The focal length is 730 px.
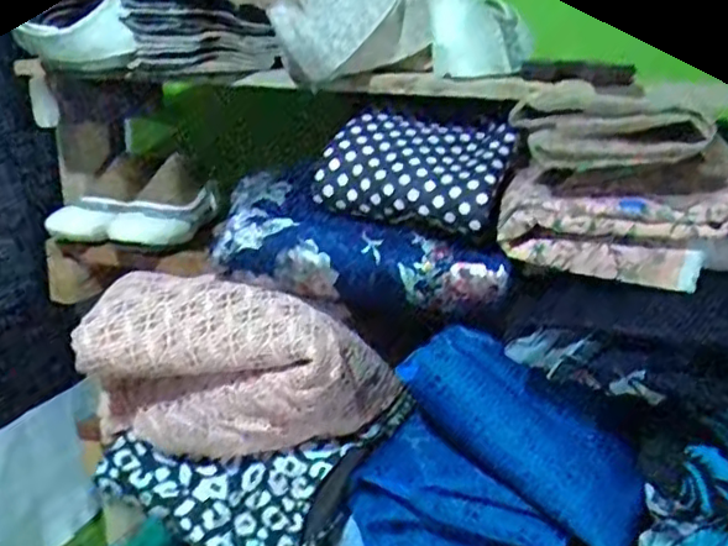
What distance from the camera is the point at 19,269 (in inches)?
36.17

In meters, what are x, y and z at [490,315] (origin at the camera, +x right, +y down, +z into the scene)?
(0.116, 0.039, 0.665)

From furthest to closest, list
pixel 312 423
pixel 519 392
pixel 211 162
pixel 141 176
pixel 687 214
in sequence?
pixel 141 176 > pixel 211 162 > pixel 312 423 > pixel 519 392 > pixel 687 214

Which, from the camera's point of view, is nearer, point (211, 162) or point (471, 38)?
point (471, 38)

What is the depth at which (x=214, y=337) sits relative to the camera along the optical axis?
0.697 metres

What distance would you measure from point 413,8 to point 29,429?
71.5cm

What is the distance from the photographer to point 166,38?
733mm

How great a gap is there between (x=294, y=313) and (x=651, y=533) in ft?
1.213

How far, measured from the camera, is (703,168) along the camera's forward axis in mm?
540

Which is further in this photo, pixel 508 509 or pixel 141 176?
pixel 141 176

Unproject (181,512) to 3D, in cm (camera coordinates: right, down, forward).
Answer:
(-19.1, 25.0, 75.9)

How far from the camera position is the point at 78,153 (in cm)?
91.0

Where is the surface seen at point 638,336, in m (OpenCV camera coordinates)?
(0.244, 0.057, 0.646)

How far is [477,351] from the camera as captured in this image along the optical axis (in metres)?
0.674

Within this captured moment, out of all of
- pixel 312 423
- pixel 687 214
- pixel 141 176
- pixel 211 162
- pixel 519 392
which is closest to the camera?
pixel 687 214

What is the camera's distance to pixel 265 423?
73.8 cm

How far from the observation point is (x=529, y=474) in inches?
23.79

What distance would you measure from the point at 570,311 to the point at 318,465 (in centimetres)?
30.3

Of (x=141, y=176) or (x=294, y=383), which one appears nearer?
(x=294, y=383)

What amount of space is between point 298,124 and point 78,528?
29.13 inches

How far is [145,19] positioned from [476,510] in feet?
1.837

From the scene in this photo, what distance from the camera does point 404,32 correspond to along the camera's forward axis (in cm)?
70.7

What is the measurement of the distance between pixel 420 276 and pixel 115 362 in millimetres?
309
